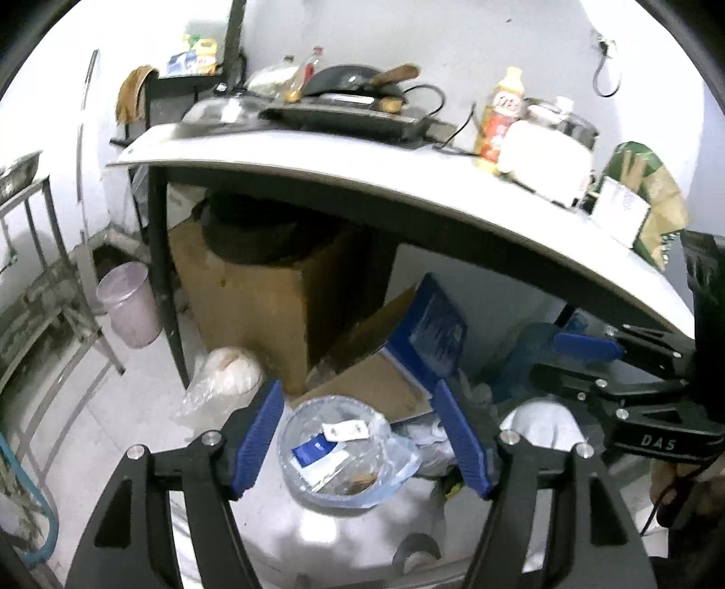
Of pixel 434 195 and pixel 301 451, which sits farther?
pixel 301 451

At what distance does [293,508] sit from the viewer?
0.57 m

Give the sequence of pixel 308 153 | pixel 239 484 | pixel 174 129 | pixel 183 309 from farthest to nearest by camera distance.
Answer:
pixel 183 309 > pixel 174 129 > pixel 308 153 > pixel 239 484

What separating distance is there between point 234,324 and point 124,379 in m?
0.56

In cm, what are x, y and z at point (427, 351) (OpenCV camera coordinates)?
(13.3, 8.0, 52.1)

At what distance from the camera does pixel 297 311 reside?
1.921 ft

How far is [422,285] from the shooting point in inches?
23.53

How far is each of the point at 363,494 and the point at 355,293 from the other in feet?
1.86

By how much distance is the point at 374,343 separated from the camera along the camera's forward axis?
780mm

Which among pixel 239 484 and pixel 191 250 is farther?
pixel 191 250

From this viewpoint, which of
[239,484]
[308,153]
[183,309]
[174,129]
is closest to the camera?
[239,484]

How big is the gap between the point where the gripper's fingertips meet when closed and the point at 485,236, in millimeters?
196

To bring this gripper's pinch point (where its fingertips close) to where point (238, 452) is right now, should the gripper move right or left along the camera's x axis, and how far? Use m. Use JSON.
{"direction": "left", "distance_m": 0.035}

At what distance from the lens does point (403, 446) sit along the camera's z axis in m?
0.50

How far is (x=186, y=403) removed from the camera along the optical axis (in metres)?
0.53

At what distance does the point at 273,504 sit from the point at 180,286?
1045 millimetres

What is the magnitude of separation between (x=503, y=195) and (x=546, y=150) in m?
0.18

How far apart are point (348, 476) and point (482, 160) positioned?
0.66 meters

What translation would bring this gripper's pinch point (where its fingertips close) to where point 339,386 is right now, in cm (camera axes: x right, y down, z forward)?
(-3.9, 12.3, 43.0)

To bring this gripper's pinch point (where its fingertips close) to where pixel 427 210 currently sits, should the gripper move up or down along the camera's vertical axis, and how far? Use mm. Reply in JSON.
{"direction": "up", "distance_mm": 126}

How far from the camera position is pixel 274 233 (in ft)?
1.49

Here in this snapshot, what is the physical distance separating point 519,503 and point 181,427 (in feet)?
2.98

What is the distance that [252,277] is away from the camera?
1.805 feet

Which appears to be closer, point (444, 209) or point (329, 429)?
point (444, 209)

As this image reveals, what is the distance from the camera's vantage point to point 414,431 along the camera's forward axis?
1.822 feet

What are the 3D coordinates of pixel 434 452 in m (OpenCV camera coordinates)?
(0.166, 0.313, 0.540)

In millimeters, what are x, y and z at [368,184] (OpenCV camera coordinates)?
(9, -116, 240)
